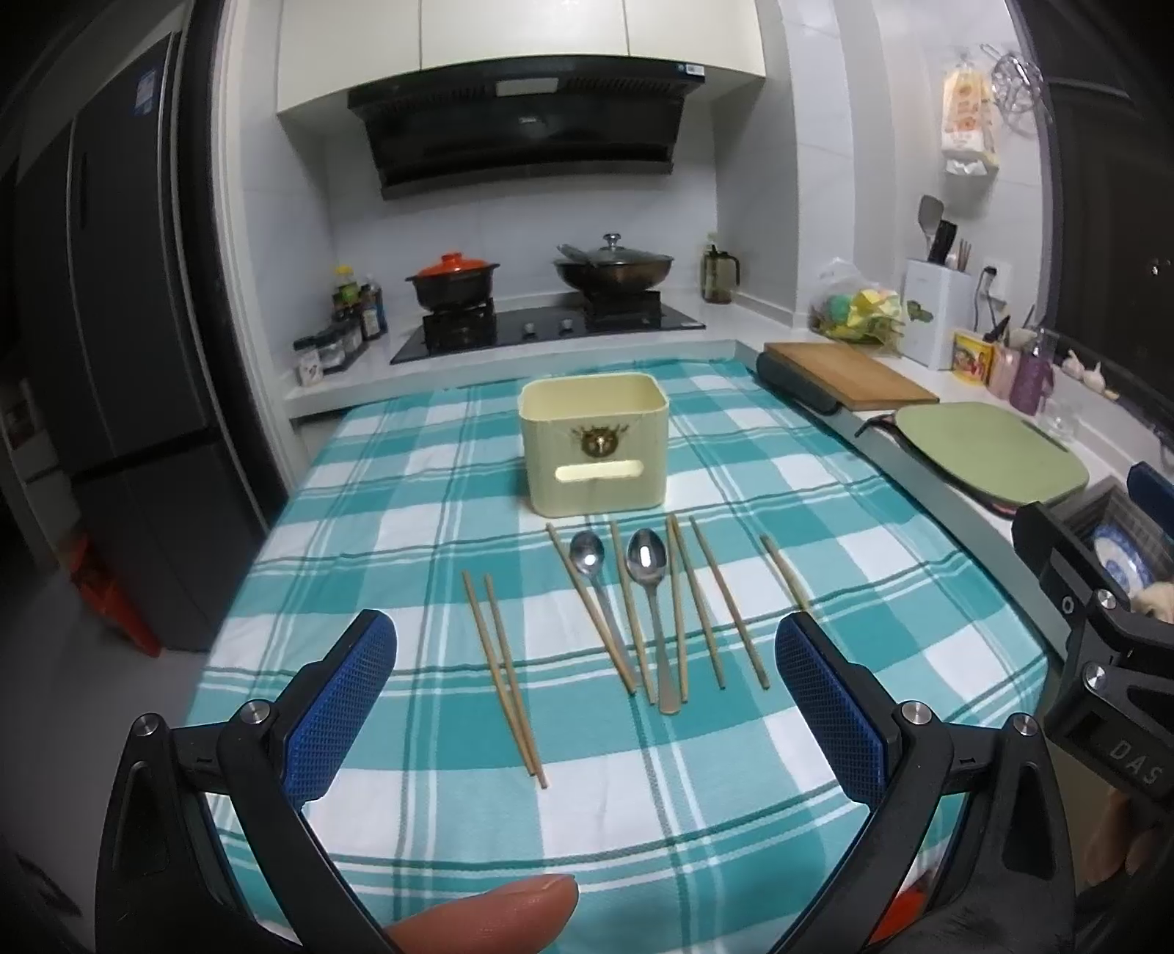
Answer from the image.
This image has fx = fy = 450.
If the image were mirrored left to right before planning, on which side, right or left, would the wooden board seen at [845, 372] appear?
left
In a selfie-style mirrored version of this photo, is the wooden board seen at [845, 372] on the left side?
yes
